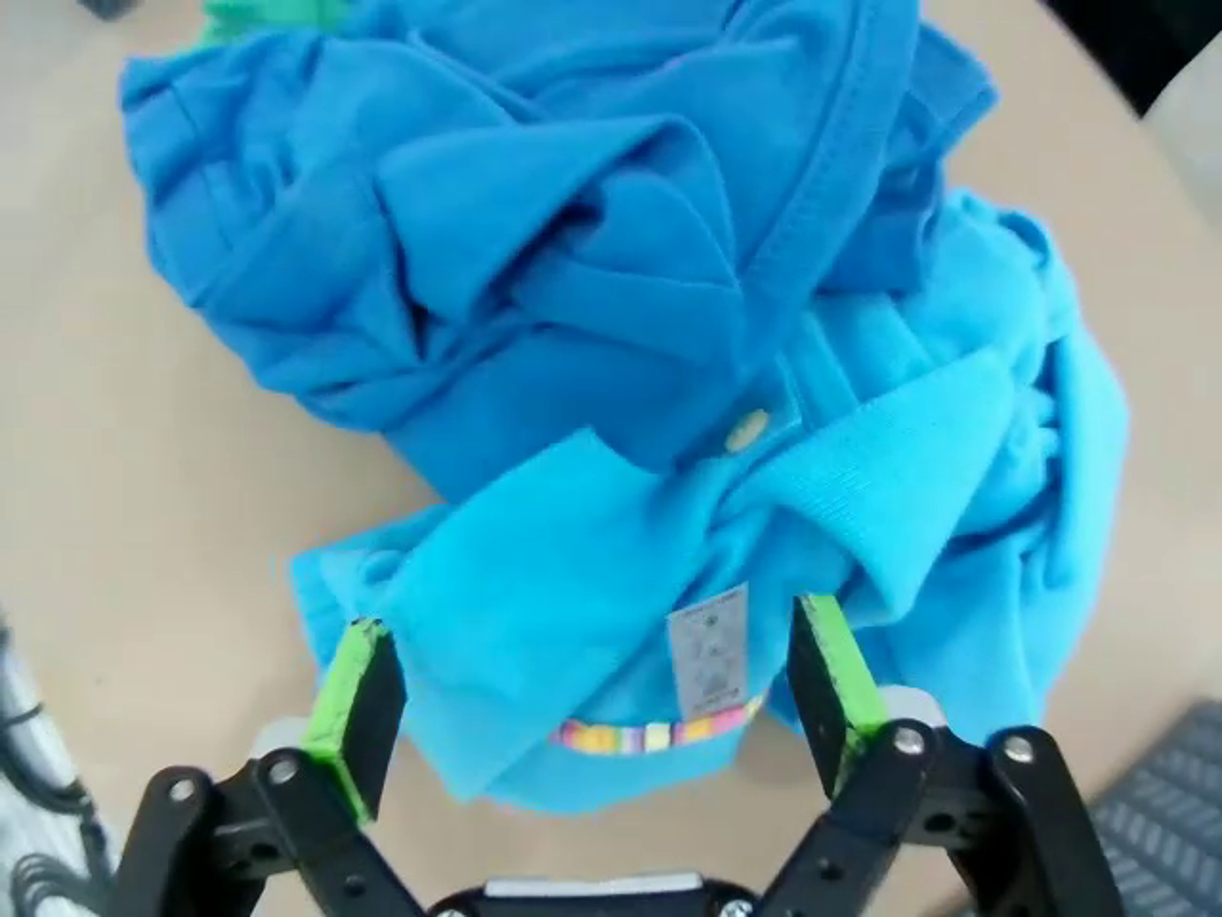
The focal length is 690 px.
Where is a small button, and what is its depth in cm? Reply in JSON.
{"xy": [745, 430], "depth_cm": 13.8}
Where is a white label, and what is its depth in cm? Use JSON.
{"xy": [711, 652], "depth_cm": 13.9}
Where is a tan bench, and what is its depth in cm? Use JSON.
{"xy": [115, 440], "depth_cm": 25.1}
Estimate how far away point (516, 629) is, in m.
0.14
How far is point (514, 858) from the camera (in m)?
0.22
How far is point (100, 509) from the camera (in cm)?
24.8
